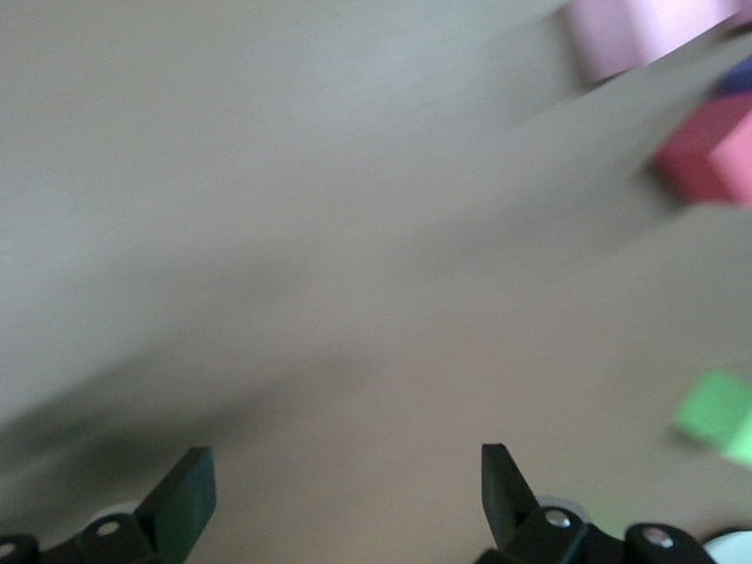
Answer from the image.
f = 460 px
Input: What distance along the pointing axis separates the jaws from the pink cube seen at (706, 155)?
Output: I'd say 18.9 cm.
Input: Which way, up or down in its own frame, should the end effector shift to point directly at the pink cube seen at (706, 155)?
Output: Go up.
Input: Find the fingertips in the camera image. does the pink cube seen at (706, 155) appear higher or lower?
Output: The pink cube seen at (706, 155) is higher in the camera image.
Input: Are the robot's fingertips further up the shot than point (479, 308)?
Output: No.
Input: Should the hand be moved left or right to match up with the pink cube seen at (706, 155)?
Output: Looks like right.
